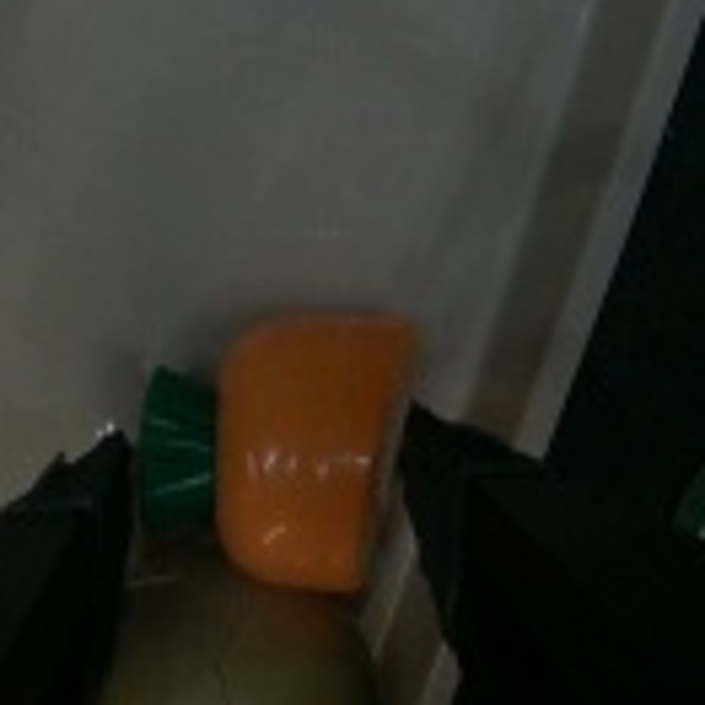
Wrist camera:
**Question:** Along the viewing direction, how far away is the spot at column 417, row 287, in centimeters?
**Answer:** 16.0 cm

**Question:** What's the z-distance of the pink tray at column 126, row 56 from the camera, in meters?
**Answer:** 0.141 m

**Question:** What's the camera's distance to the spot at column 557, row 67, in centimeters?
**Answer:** 15.2 cm

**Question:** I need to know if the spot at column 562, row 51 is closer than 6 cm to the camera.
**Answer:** No

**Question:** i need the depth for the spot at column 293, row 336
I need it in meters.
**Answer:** 0.144 m

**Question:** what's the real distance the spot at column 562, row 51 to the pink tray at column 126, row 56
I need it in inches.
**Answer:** 2.9 in

